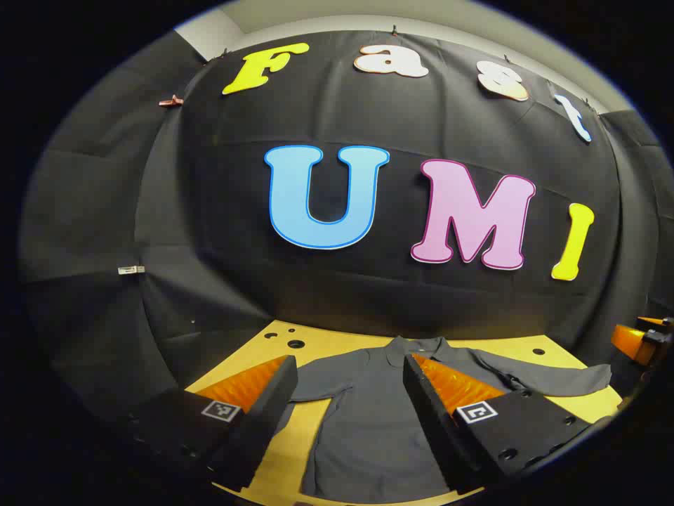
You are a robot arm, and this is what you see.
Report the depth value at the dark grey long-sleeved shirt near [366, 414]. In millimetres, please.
Close to 330 mm.
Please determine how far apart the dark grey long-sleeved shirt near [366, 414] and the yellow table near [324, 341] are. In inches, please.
Best guess: 13.9 in.
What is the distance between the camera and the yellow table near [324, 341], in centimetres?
It's roughly 66.7 cm from the lens.
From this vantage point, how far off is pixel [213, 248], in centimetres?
Looks like 68.2 cm.
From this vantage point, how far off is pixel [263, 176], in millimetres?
Pixel [263, 176] sits about 596 mm away.
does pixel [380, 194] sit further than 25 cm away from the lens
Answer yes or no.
yes
